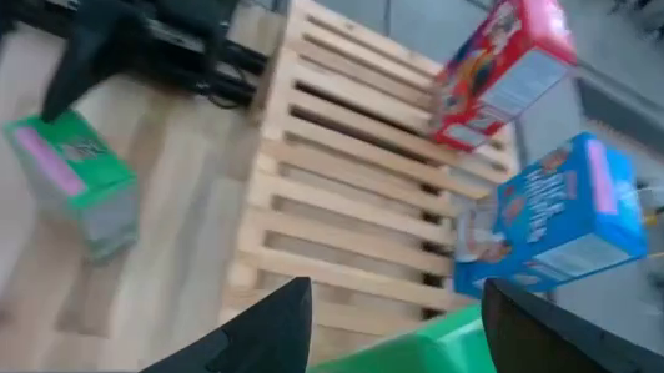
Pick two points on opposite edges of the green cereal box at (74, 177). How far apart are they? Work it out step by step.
Real size ≈ 12.8 cm
Opposite edges: (19, 119), (134, 240)
Size in the image = √((134 - 19)² + (240 - 119)²) = 167 px
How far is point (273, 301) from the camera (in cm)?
8.8
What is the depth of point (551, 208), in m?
0.244
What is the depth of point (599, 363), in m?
0.061
